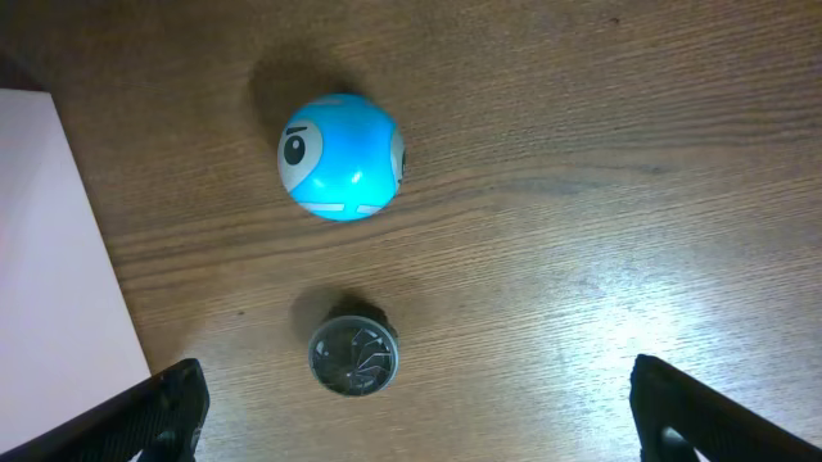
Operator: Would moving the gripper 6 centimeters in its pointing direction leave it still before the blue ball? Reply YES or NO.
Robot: YES
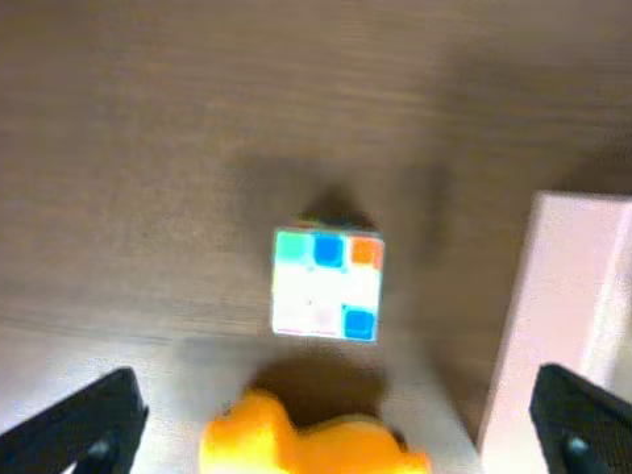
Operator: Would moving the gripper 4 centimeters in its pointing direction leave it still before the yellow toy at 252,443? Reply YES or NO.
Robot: YES
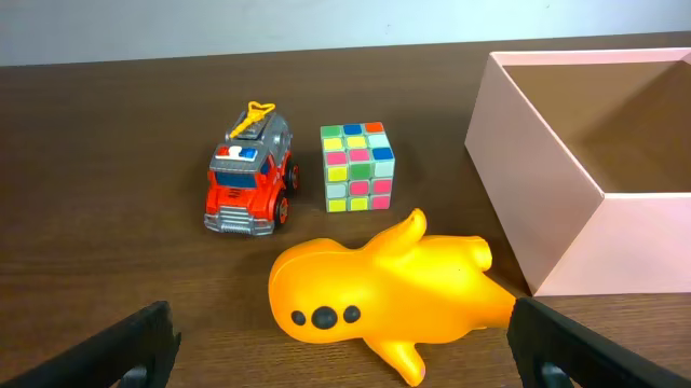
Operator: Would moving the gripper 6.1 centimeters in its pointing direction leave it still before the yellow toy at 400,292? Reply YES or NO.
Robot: YES
